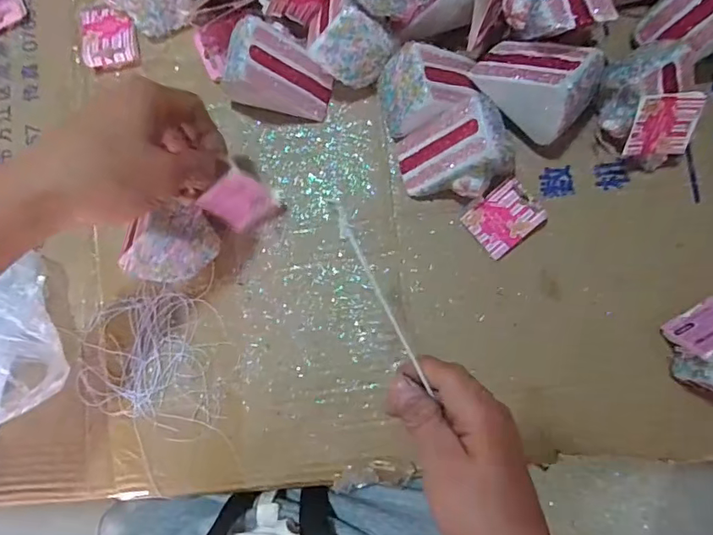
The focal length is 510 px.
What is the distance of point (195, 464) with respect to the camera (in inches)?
16.92

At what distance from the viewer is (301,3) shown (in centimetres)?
42.2

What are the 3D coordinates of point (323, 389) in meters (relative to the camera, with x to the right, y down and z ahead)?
(-0.028, 0.102, 0.428)

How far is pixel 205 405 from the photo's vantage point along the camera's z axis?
0.433 metres

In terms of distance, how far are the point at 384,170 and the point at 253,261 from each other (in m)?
0.138

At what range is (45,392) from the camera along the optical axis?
1.395ft

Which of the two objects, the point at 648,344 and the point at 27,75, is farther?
the point at 27,75

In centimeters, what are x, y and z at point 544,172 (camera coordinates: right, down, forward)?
(15.9, -8.1, 43.6)

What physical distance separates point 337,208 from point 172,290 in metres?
0.161

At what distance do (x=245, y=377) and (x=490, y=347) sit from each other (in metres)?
0.205

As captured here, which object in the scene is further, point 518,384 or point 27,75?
point 27,75

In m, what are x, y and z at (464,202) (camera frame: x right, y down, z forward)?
(0.090, -0.054, 0.429)

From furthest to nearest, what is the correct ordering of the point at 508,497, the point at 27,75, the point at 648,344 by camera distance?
the point at 27,75 → the point at 648,344 → the point at 508,497

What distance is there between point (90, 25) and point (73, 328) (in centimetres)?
27.4

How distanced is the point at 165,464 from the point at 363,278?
0.228m

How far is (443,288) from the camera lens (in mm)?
431

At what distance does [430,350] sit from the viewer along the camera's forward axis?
1.401ft

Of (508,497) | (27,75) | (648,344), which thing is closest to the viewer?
(508,497)

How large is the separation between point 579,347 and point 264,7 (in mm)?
375

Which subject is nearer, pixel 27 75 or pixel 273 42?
pixel 273 42

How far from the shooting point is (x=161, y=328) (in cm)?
44.4

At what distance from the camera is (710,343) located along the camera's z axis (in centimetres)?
36.8

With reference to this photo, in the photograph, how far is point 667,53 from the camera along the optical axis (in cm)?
37.0
